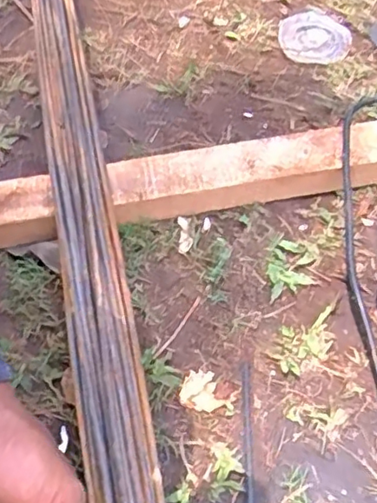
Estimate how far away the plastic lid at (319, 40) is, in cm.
74.1
